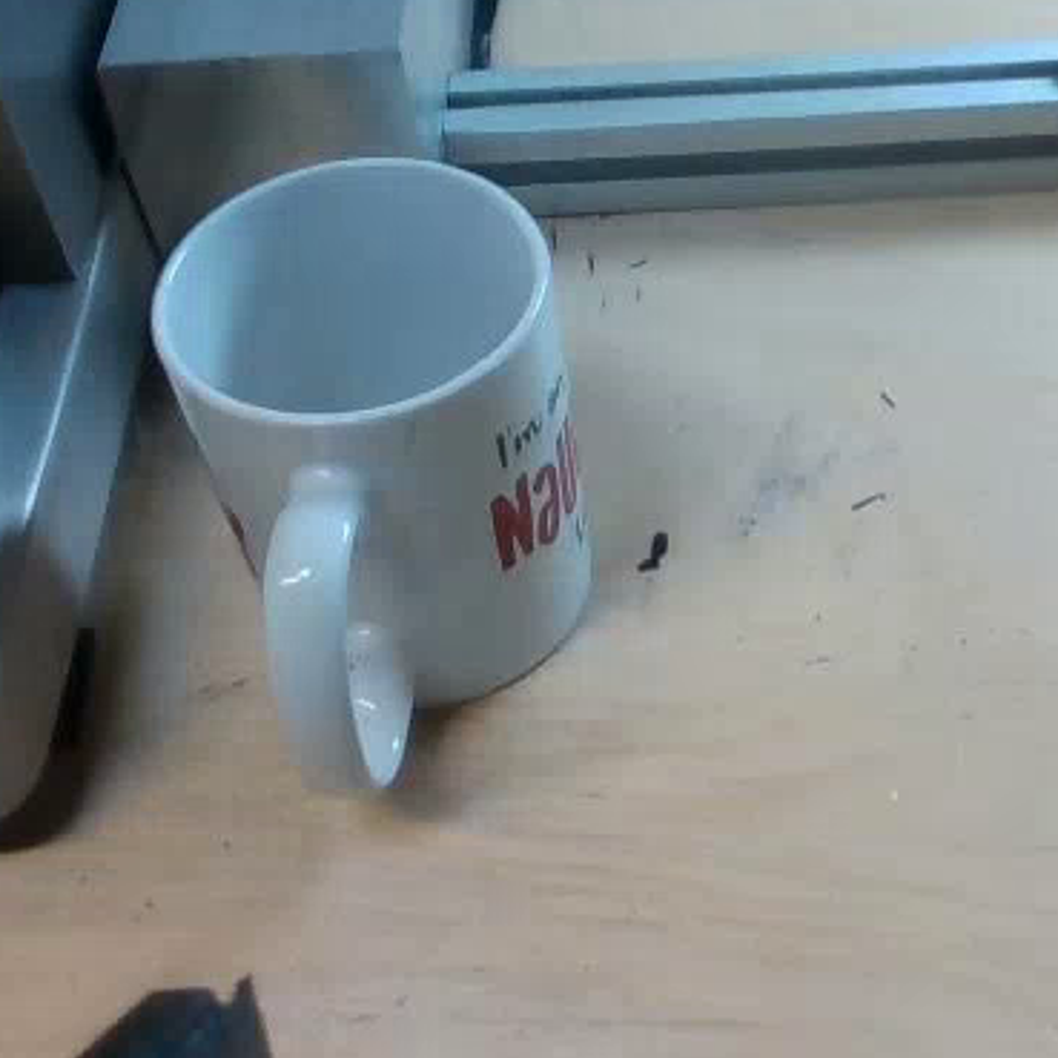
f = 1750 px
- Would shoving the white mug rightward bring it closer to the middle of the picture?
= yes
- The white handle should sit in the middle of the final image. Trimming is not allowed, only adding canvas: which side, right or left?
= left
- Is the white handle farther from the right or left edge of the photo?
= right
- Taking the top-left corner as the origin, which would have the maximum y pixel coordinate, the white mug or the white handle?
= the white handle
